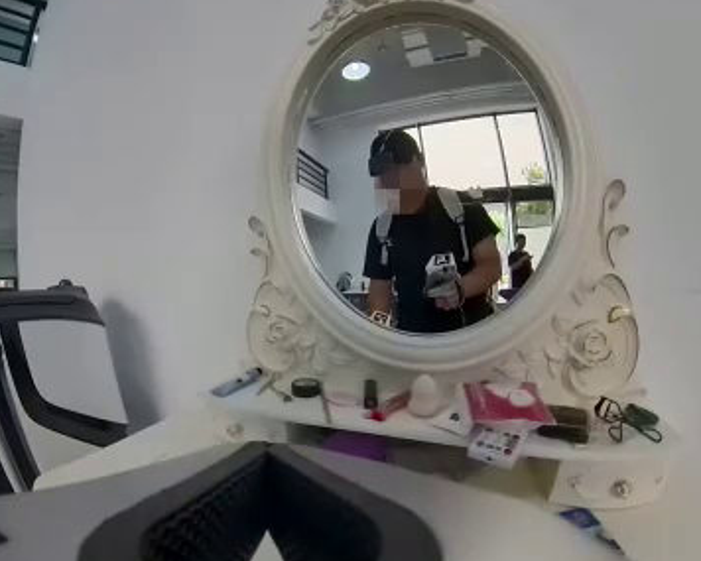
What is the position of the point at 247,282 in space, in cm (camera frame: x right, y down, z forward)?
(-20.0, 0.2, 55.8)

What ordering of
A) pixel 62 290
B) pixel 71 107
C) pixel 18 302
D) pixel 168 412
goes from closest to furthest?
1. pixel 18 302
2. pixel 62 290
3. pixel 168 412
4. pixel 71 107

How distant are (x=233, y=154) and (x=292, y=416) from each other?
0.510 meters

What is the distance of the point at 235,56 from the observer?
0.540 m

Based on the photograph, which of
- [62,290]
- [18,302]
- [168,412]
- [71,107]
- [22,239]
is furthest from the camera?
[22,239]

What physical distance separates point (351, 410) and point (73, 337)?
60.1 cm

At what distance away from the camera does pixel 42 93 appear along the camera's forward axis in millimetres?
955

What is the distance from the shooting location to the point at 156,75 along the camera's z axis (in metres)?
0.622

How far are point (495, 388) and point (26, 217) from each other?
208.5cm

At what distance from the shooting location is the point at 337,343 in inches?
19.79

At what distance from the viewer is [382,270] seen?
49.6cm

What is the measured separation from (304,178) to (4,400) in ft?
2.330

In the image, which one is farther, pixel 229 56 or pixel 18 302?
pixel 229 56

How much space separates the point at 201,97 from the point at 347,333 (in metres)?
0.614

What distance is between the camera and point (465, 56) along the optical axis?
17.16 inches

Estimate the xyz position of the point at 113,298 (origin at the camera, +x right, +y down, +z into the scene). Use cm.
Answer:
(-72.4, 4.6, 72.7)

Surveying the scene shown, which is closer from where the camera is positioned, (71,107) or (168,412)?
(168,412)

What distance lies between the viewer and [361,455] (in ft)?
1.314

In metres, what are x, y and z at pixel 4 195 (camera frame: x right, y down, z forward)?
(-3.867, -1.130, 1.933)

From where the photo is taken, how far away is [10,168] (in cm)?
164.1

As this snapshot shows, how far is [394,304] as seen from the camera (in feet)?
1.599

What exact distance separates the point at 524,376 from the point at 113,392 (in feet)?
2.793
